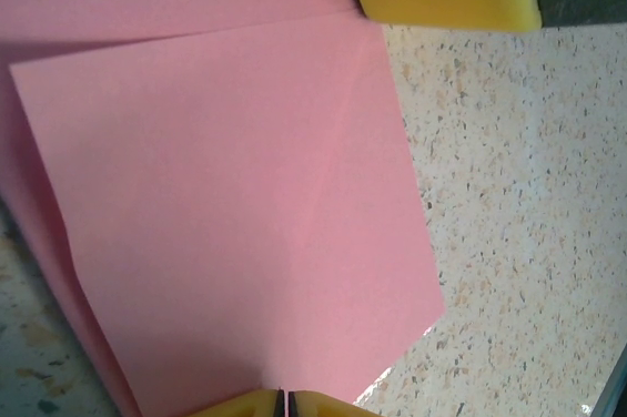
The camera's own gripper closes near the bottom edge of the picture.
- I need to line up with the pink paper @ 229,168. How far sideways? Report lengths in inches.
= left: 0.4
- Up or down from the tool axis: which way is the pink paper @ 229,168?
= up
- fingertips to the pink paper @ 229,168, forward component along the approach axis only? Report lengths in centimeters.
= 1.4
